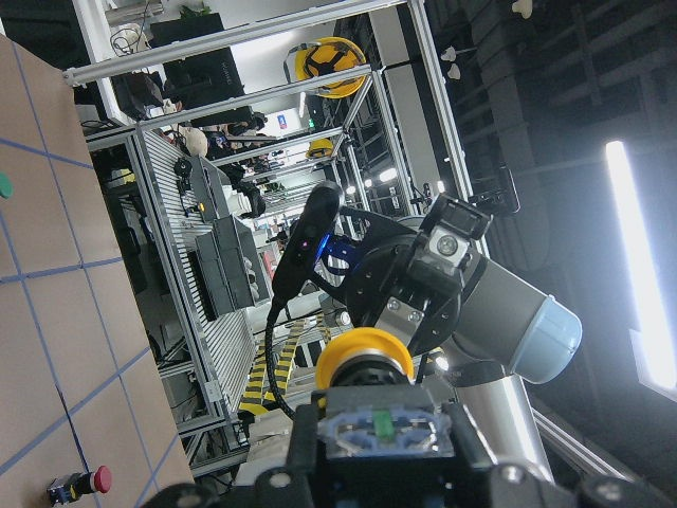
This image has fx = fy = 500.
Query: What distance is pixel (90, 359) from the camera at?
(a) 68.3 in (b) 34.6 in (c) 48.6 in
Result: b
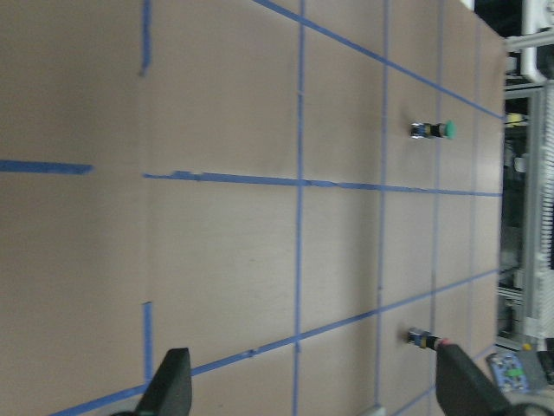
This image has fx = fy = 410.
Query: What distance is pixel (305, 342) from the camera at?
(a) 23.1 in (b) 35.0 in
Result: a
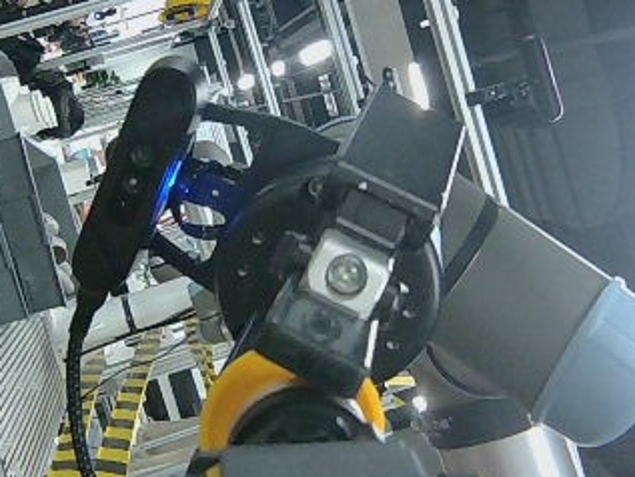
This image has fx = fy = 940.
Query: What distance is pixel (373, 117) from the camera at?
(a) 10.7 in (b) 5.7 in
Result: a
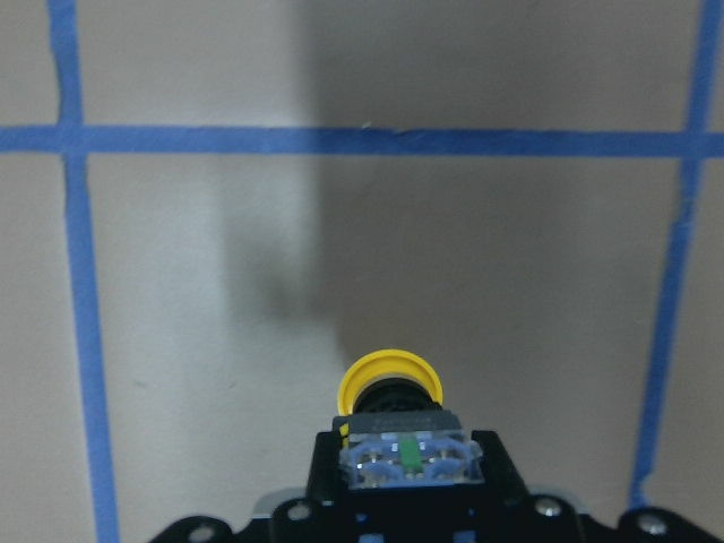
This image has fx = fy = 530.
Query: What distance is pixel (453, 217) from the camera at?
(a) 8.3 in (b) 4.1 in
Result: a
